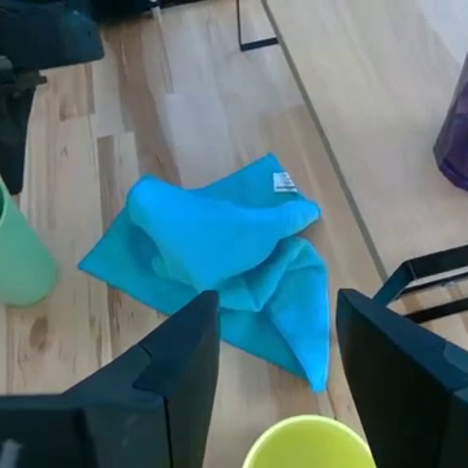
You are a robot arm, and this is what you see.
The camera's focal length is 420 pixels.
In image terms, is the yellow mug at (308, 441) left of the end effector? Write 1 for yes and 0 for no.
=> 0
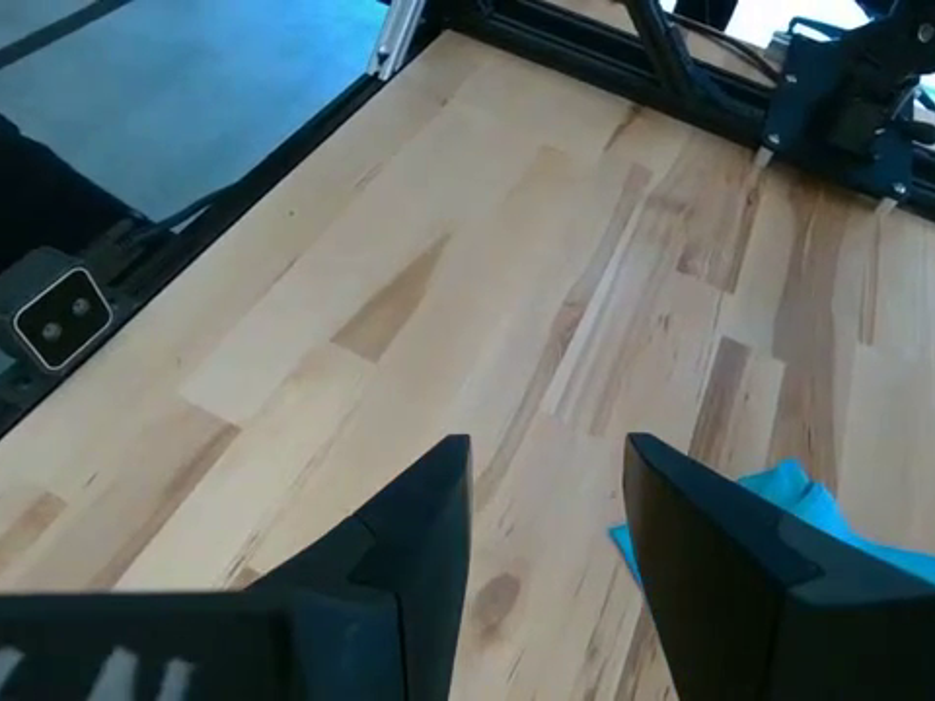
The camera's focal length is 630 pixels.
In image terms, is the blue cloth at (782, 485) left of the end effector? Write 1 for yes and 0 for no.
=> 0
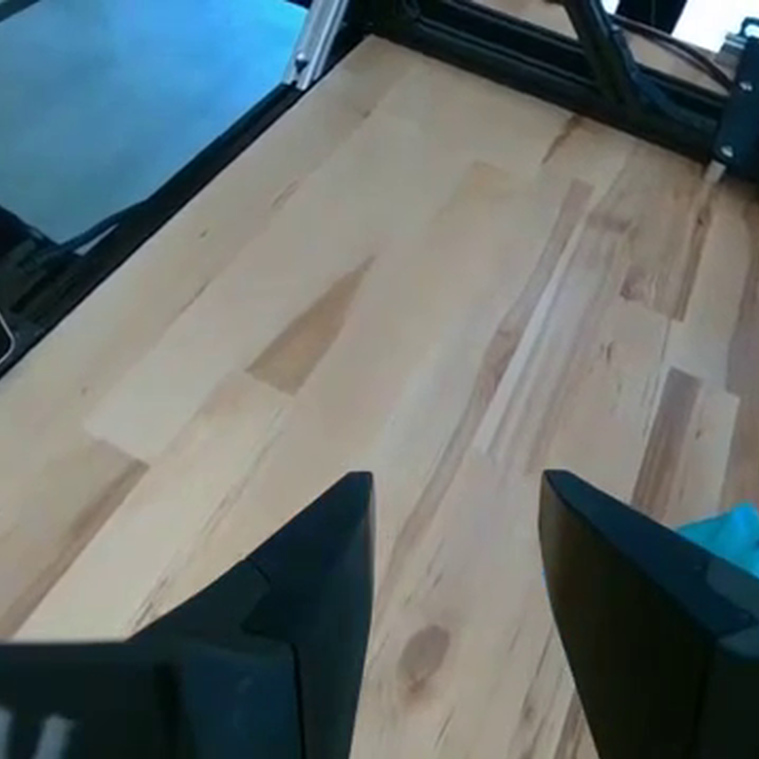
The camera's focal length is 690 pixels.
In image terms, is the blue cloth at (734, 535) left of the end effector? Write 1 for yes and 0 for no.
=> 0
